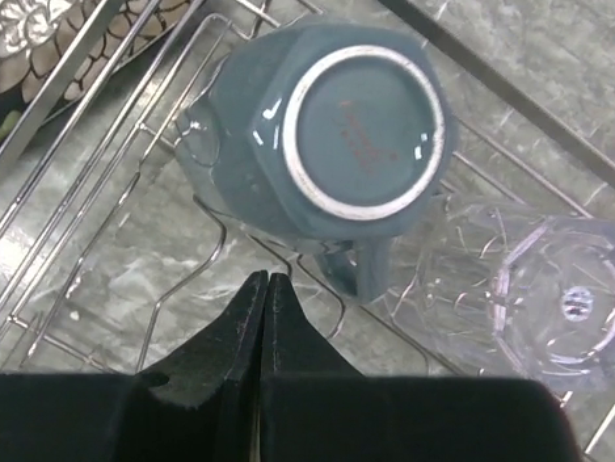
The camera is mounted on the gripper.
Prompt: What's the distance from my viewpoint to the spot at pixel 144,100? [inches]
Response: Around 10.3 inches.

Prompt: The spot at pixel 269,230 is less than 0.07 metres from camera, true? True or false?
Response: False.

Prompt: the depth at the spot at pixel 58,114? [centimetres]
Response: Around 23.1 centimetres.

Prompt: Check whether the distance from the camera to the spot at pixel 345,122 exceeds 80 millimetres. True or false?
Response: True.

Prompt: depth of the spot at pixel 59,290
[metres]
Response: Around 0.264 metres.

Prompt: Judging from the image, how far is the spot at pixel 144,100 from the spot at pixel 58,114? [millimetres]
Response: Around 45 millimetres.

